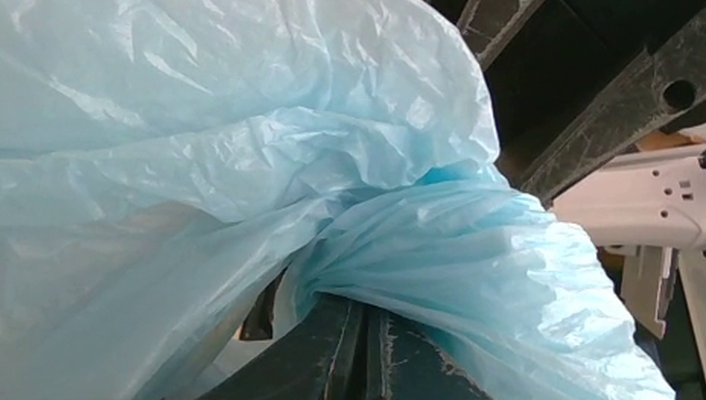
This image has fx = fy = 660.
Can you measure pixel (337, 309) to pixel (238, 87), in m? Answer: 0.052 m
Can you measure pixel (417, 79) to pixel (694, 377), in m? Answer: 2.871 m
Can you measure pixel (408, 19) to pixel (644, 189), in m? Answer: 0.423 m
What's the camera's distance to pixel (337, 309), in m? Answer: 0.113 m
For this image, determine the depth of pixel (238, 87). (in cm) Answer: 13.6 cm
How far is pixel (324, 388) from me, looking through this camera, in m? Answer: 0.081 m
